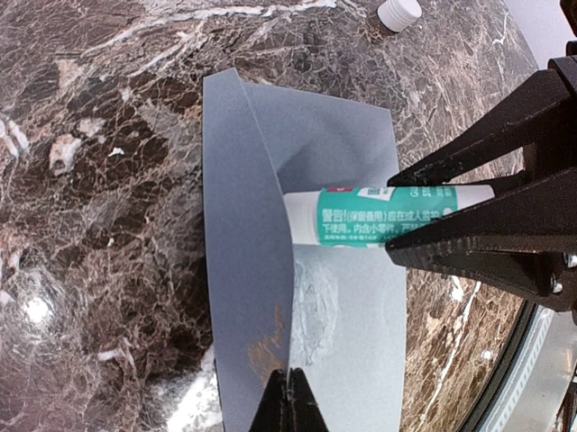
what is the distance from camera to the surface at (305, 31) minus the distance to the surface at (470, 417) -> -5.6 cm
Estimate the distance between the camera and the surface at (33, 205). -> 9.3 cm
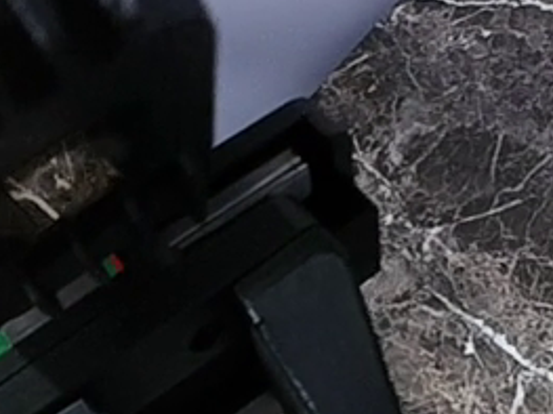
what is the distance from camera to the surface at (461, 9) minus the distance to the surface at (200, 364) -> 41.9 cm
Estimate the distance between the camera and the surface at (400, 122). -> 52.8 cm
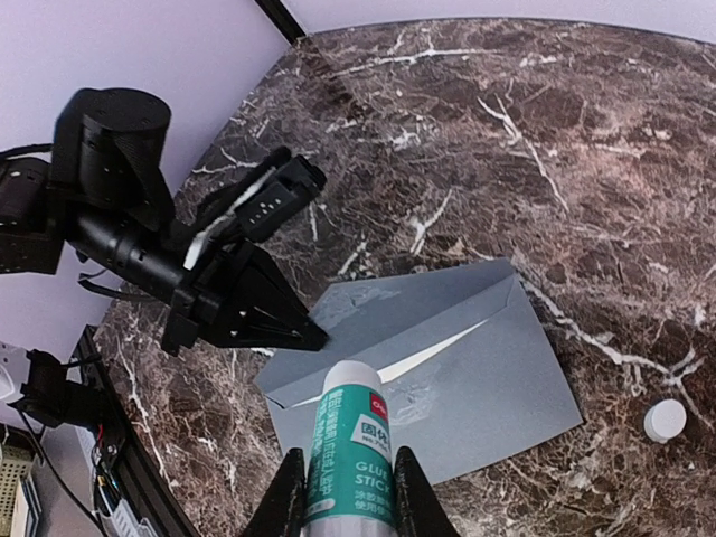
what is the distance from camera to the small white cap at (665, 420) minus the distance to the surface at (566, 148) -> -13.2 cm
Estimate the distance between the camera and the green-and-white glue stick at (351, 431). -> 9.4 cm
